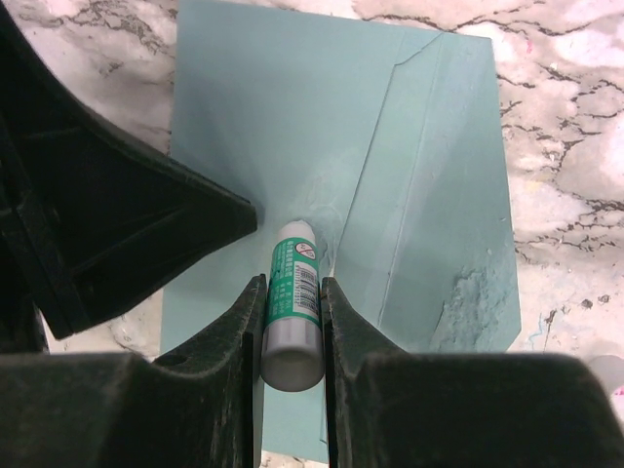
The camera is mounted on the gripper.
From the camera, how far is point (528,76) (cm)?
approximately 15.2 centimetres

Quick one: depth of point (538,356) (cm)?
approximately 3.3 centimetres

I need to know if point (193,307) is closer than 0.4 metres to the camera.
yes

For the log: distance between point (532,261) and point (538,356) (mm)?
approximately 158 millimetres

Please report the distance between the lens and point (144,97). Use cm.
approximately 17.3 centimetres

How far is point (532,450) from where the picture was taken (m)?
approximately 0.029 metres

